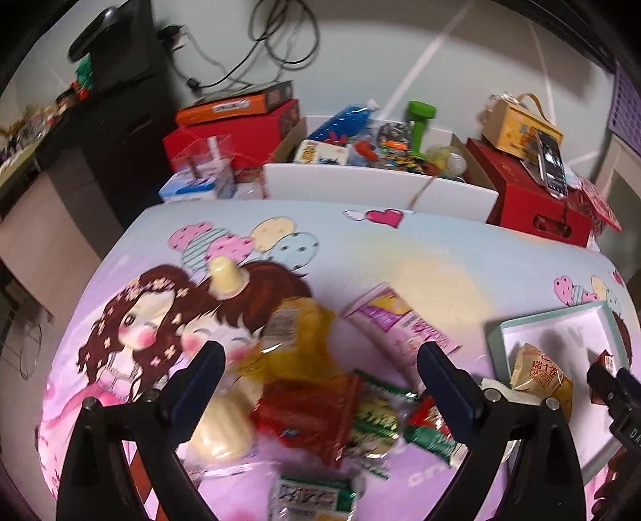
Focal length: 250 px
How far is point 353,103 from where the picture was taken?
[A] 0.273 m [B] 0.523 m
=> [B] 0.523 m
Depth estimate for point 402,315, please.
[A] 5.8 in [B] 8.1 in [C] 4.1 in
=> [B] 8.1 in
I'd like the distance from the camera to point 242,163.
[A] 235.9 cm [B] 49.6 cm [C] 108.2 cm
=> [B] 49.6 cm
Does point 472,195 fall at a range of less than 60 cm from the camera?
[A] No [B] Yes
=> [B] Yes
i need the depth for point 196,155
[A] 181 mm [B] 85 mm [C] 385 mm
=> [C] 385 mm
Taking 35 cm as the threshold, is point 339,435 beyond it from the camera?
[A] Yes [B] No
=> [B] No
